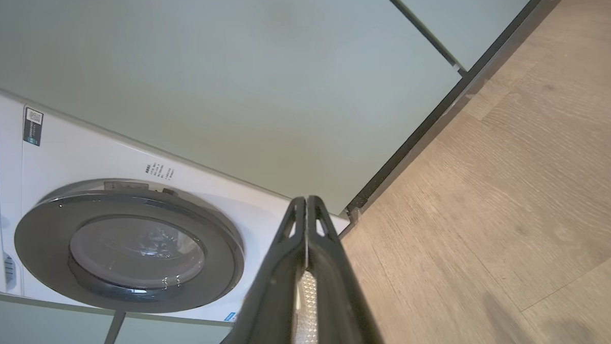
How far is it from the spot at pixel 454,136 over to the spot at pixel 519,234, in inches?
9.3
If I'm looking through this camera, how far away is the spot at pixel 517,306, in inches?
13.5
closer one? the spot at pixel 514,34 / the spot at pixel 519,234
spot at pixel 519,234
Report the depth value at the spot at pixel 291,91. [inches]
16.5
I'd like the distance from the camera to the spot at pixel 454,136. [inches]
21.0
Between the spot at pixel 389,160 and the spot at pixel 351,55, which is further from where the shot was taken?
spot at pixel 389,160
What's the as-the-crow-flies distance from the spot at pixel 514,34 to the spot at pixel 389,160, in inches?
14.2
